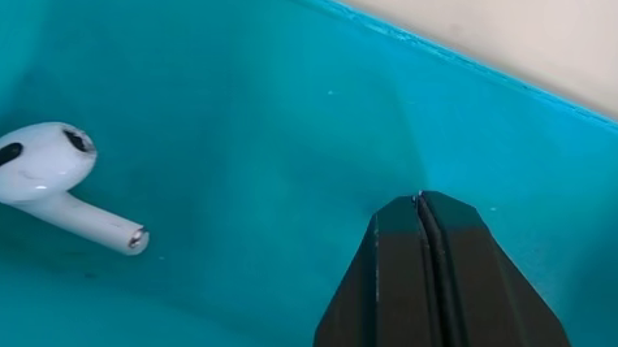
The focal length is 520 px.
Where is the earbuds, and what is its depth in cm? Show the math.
Position in the image: (48, 173)
Edge pixels: (54, 224), (90, 138)
Size in pixels = sqrt((90 - 54)**2 + (224 - 138)**2) = 93 px
Real size ~ 1.9 cm
Distance = focal length * real size / size in pixels = 520 * 1.9 / 93 = 10.6 cm
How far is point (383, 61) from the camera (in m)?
0.11
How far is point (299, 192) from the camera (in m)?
0.11
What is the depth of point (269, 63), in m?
0.11
